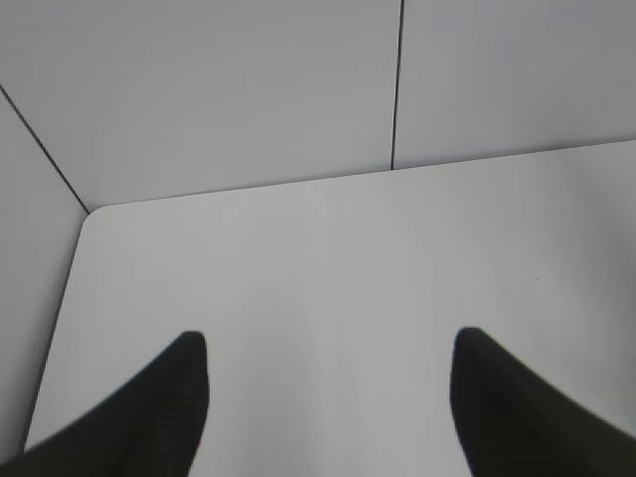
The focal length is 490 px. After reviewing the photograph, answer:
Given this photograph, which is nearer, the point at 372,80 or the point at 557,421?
the point at 557,421

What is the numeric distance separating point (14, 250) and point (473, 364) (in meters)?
0.552

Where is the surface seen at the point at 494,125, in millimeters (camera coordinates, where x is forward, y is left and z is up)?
(609, -219, 120)

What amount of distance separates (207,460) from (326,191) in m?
0.332

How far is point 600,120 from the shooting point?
0.616 m

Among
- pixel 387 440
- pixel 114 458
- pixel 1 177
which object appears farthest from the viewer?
pixel 1 177

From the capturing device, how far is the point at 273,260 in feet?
1.874

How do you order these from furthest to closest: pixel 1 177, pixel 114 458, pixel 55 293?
pixel 55 293
pixel 1 177
pixel 114 458

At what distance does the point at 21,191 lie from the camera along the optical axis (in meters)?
0.544

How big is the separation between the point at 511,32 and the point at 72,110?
48.0 cm

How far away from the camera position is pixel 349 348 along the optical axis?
1.631 feet

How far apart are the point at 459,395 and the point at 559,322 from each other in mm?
444

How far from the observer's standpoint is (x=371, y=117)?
0.586m

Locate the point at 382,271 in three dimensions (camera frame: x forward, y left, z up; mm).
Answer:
(546, -72, -55)

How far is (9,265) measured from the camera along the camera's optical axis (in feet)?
1.680

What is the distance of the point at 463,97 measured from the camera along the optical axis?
0.573 meters

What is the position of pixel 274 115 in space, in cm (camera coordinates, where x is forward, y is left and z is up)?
(57.4, 5.1, 12.5)

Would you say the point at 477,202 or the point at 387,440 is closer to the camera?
the point at 387,440

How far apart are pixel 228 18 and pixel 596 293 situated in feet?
1.513

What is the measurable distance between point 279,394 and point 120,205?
347 mm

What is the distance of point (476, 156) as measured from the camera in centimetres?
65.0

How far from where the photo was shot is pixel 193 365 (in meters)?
0.101
